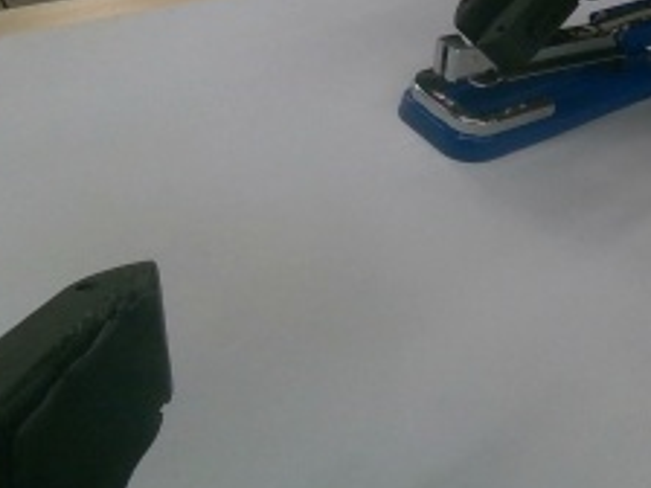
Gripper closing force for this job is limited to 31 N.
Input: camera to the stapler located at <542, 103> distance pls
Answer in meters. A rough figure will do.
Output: 0.26
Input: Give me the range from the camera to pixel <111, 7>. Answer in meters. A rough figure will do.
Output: 0.44
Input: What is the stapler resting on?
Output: The stapler is resting on a plain, pale grey-white surface.
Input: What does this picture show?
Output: A blue stapler with metal parts sits on a plain pale surface, with dark gripper fingers reaching in from the left and the top.
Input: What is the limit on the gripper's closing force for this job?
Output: 31 N
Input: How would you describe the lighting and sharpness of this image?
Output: The lighting is dim and the image is somewhat soft and low in detail.
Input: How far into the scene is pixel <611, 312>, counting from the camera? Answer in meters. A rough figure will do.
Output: 0.19
